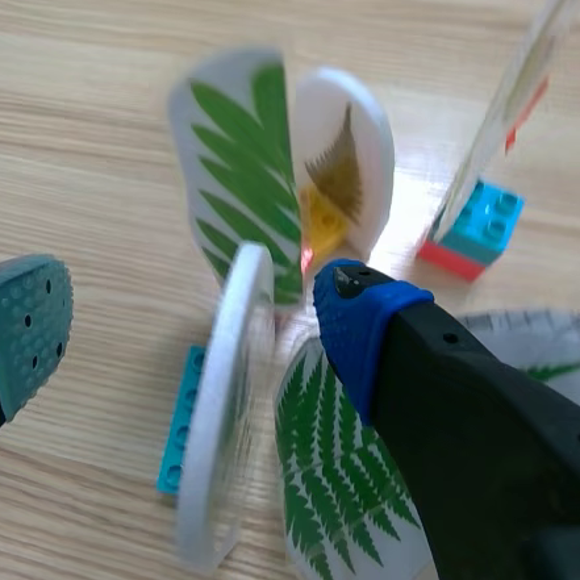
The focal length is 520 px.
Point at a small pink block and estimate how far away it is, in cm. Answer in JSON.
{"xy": [457, 263], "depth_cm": 25.8}
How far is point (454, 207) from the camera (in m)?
0.240
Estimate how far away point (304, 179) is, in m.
0.252
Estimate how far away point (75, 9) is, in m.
0.354
